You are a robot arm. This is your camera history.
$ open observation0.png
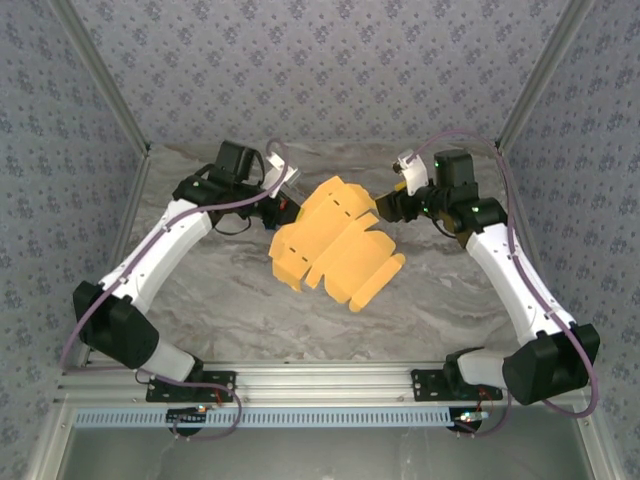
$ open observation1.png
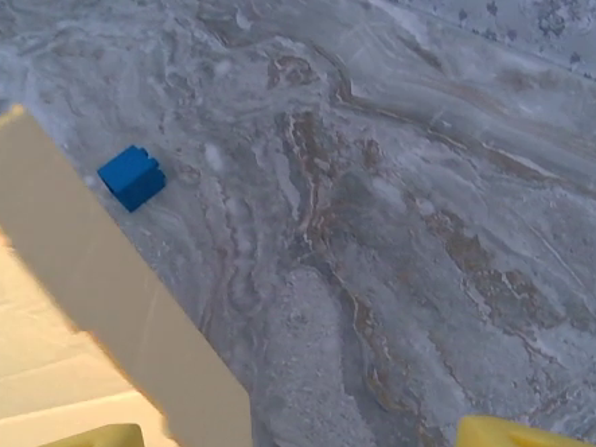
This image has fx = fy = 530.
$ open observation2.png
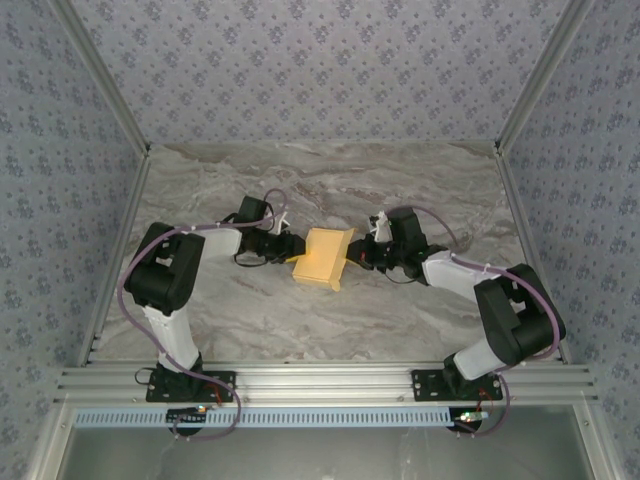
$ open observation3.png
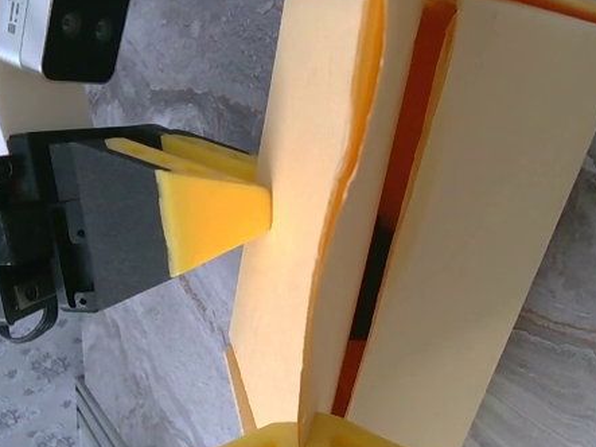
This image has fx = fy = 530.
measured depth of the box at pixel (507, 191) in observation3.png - 0.112 m
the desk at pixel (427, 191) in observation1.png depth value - 0.428 m
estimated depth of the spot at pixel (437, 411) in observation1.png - 0.338 m
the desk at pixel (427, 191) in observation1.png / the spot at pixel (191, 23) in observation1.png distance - 0.321 m
